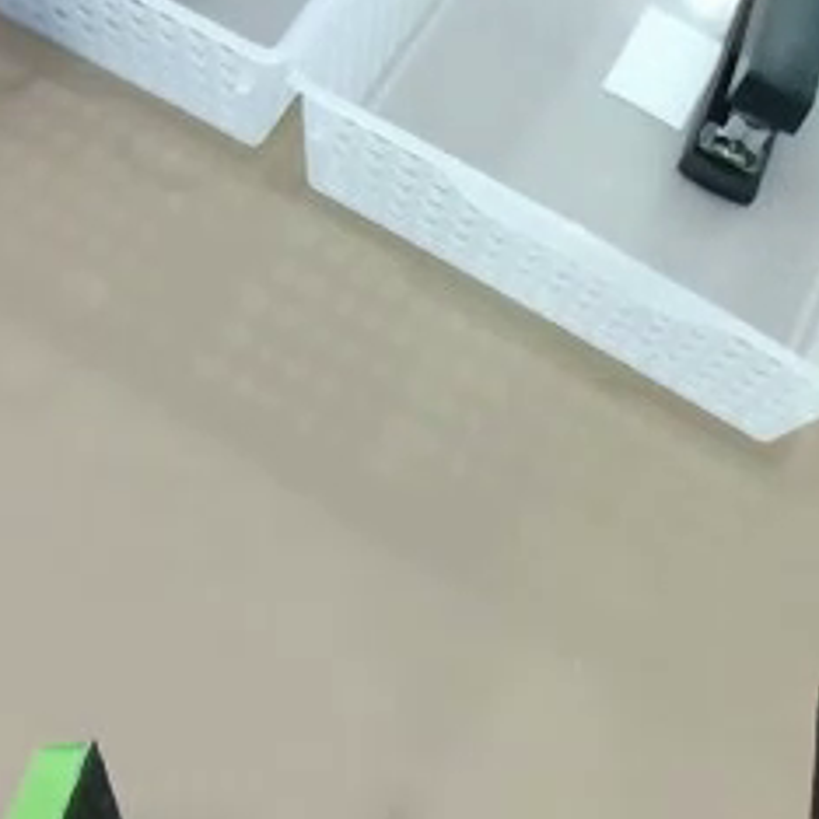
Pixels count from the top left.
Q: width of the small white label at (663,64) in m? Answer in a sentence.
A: To fit around the small white label at (663,64), the fingers should spread 0.035 meters.
